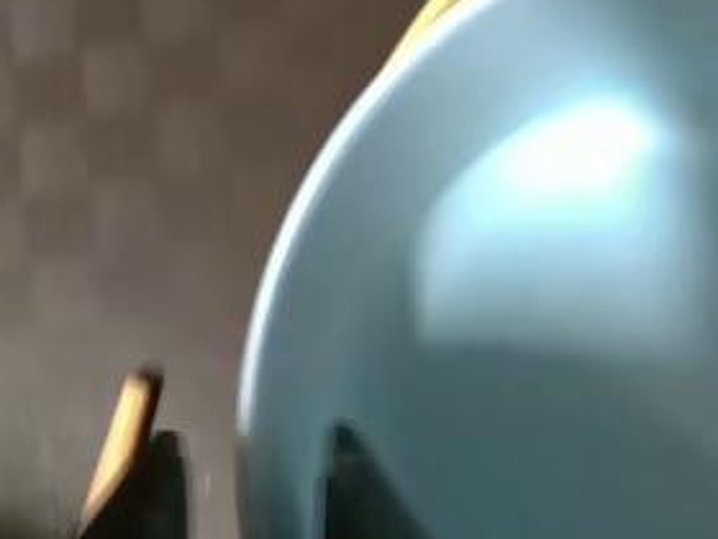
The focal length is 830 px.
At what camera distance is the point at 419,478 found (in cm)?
12.1

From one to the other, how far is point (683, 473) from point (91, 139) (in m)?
0.108

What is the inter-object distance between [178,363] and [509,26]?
0.249ft

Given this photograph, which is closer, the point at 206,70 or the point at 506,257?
the point at 506,257

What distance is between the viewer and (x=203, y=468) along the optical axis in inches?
5.51

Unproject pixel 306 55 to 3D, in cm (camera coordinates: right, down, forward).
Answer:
(-1.0, -3.8, 14.6)

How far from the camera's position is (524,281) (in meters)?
0.124

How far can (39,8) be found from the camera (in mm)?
144

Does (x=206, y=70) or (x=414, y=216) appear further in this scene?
(x=206, y=70)

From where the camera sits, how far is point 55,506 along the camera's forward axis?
139mm

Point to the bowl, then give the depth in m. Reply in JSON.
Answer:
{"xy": [662, 252], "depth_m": 0.127}

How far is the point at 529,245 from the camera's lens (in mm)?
124

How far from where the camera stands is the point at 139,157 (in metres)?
0.143

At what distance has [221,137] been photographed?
5.68 inches

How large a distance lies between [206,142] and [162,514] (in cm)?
8.3

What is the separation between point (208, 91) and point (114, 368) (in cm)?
5.1

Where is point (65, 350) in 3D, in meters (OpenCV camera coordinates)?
(-0.051, 0.014, 0.140)
